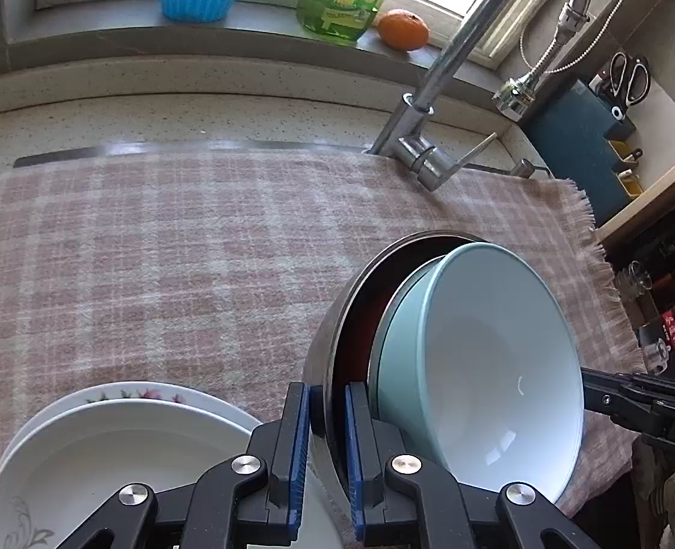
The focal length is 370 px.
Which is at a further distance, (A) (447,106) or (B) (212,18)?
(A) (447,106)

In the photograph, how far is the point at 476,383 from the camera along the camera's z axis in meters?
0.155

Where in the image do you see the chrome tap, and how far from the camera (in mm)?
(441, 70), 305 mm

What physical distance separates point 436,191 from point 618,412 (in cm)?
31.7

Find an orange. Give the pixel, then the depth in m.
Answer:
(402, 29), 0.434 m

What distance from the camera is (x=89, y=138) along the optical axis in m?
0.304

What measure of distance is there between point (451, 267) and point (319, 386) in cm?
6.7

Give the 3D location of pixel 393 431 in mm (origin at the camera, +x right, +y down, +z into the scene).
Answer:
(15, 42, 92)

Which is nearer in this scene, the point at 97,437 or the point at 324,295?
the point at 97,437

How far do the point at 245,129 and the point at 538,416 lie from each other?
38.8cm

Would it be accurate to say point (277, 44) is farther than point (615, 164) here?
No

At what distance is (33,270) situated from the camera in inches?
7.66

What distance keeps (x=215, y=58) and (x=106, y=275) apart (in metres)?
0.294

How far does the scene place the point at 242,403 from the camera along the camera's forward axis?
0.214 meters

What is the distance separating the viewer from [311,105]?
0.457 m

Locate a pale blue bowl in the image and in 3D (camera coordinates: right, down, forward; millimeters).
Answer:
(494, 367), at (75, 43, 160)

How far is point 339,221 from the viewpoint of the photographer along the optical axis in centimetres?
32.0

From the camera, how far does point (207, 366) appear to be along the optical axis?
216 millimetres

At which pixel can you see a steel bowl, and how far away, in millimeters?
(330, 330), 123 millimeters

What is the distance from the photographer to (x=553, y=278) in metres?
0.420

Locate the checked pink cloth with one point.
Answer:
[126,259]

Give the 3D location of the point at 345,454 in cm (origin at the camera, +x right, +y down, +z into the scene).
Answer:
(0.3, 5.8, 10.9)
